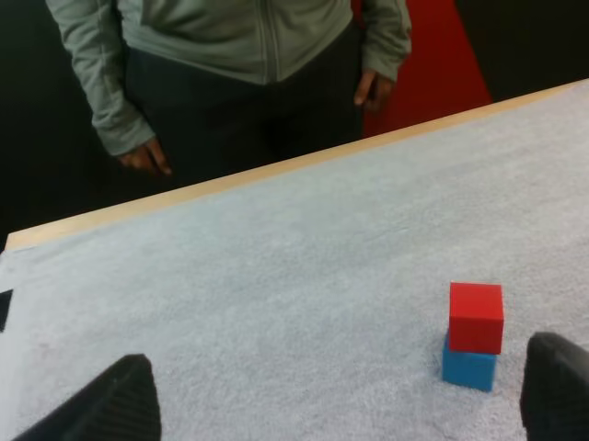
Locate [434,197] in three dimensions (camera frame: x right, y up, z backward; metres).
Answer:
(0.154, 0.040, -0.675)

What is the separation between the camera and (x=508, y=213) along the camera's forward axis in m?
0.626

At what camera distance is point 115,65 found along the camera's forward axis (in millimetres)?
838

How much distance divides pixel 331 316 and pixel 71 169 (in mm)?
794

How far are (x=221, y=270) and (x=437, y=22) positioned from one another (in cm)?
74.6

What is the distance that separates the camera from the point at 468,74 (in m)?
1.179

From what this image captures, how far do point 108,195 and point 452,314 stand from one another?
91.9 centimetres

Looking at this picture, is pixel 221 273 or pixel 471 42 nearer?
pixel 221 273

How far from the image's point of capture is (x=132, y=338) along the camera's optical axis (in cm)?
55.9

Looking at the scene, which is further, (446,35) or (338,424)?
(446,35)

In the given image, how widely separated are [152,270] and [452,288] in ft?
1.181

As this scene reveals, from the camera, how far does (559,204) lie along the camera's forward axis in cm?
62.4

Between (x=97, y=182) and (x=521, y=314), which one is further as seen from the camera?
(x=97, y=182)

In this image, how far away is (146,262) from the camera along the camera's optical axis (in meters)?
0.661

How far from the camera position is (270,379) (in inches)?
19.27

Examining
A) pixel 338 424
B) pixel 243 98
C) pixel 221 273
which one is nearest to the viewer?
pixel 338 424

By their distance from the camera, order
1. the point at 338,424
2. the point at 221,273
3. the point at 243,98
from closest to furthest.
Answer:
the point at 338,424 < the point at 221,273 < the point at 243,98

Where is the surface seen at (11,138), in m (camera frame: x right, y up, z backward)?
(-0.564, 0.177, -1.081)

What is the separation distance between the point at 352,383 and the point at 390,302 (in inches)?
4.00

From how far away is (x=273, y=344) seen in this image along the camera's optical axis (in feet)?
1.719

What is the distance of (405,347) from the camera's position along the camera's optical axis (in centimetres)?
49.8

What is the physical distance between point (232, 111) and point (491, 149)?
0.389 metres

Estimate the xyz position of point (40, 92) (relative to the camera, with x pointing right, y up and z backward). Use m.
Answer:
(-0.488, 0.255, -1.038)
